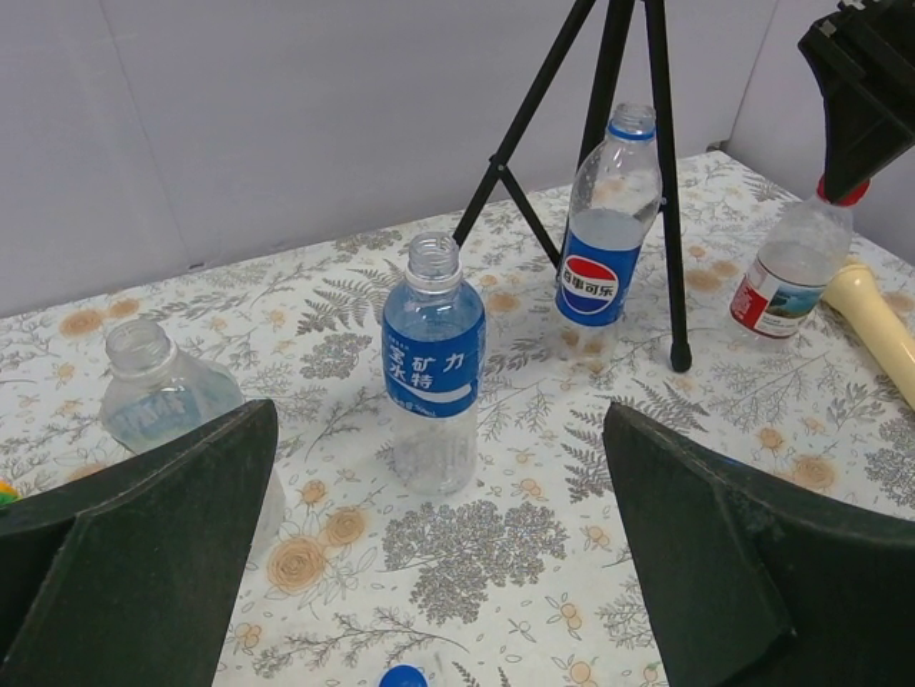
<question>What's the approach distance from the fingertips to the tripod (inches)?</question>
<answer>Along the tool axis, the tripod sits beyond the tool tip by 10.7 inches.</answer>
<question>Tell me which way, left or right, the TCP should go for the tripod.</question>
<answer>To center on the tripod, the arm must translate right.</answer>
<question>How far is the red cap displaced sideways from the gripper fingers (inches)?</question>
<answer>To line the gripper up with the red cap, it needs to move 12.4 inches to the right.</answer>
